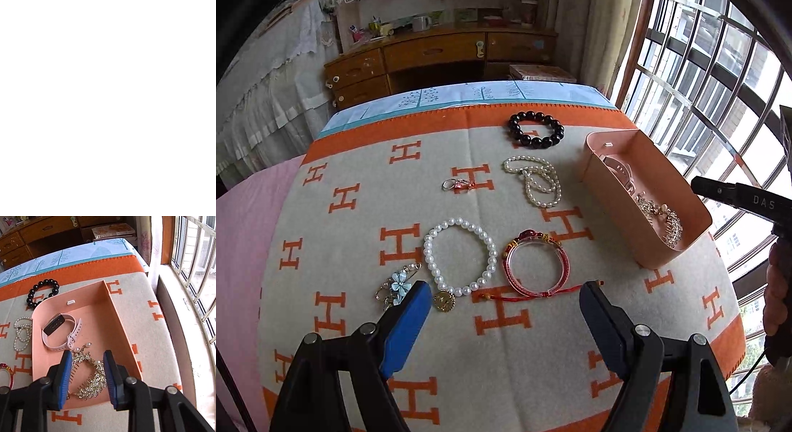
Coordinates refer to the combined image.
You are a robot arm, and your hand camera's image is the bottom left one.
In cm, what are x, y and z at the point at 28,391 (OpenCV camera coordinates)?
(-4.2, 3.8, 6.1)

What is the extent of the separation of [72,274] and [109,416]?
12.46 inches

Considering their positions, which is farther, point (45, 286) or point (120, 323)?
point (45, 286)

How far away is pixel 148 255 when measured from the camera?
2.039 feet

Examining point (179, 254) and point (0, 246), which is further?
point (0, 246)

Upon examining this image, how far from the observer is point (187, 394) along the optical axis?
514mm

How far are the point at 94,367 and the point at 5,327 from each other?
24.0 cm

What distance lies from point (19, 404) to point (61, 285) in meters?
0.29

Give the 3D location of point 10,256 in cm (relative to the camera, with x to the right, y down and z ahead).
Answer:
(-88.2, -62.9, 92.5)

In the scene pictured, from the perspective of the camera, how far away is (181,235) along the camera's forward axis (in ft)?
2.10

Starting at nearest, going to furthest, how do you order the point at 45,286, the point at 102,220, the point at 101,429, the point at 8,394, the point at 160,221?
the point at 8,394
the point at 101,429
the point at 45,286
the point at 160,221
the point at 102,220

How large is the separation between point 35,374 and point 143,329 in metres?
0.17

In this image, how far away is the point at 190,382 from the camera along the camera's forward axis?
19.57 inches

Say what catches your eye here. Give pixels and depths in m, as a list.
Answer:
- comb (99,381): 0.168 m

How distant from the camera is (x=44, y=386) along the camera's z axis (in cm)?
6.8

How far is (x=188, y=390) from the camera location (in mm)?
512

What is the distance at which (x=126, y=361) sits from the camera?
0.628 ft

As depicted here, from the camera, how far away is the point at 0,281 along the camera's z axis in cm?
39.6
